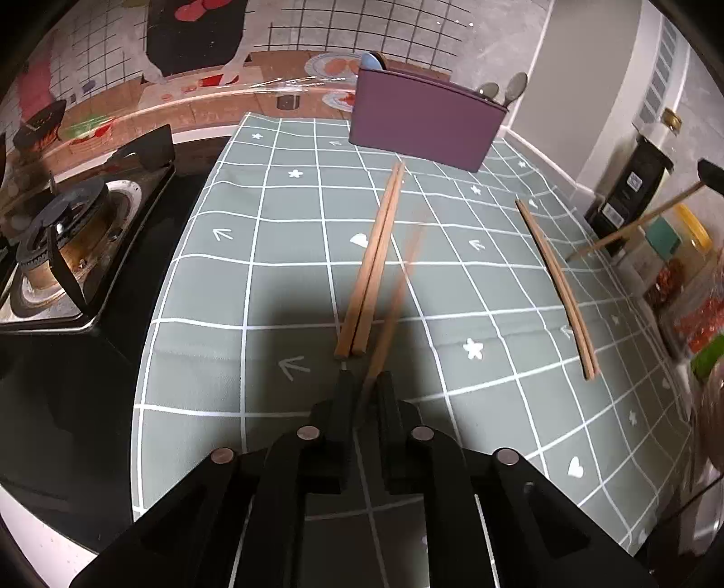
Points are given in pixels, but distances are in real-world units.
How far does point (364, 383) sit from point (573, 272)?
0.254 metres

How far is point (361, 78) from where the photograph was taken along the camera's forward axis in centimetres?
23.6

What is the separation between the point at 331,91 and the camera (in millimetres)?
317

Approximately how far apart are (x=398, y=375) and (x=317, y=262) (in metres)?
0.087

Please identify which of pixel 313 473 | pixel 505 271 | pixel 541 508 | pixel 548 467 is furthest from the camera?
pixel 505 271

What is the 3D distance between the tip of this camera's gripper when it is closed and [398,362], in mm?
22

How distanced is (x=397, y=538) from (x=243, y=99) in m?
0.489

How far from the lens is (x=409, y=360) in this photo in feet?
0.466

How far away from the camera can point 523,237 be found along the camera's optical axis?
24.7cm

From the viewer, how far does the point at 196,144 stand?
10.26 inches

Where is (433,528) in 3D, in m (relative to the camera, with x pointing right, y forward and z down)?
(0.015, 0.043, 0.046)

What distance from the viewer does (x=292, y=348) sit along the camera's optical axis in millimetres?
135

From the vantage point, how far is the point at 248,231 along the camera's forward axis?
0.178 metres

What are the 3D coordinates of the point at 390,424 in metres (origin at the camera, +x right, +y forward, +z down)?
(0.009, 0.082, 0.038)

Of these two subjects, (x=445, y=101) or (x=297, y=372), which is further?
(x=445, y=101)

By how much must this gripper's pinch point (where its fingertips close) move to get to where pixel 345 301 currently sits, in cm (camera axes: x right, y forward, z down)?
(-1.0, 2.9, -3.7)

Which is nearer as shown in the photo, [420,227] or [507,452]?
[507,452]

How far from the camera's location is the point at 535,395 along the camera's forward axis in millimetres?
140

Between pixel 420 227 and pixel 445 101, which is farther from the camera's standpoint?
pixel 445 101

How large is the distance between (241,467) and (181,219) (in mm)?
192

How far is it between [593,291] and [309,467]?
30.5 centimetres

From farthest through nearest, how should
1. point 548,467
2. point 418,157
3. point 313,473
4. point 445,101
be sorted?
point 418,157
point 445,101
point 548,467
point 313,473

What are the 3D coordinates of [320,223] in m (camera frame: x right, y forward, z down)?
(-0.032, 0.199, -0.061)

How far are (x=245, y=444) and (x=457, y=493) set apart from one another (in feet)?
0.292

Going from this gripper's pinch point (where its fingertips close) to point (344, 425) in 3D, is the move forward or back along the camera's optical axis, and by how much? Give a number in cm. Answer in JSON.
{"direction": "back", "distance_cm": 4.8}

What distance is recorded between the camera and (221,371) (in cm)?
11.8

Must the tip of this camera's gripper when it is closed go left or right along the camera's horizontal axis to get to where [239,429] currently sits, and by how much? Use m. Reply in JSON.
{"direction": "left", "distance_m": 0.054}
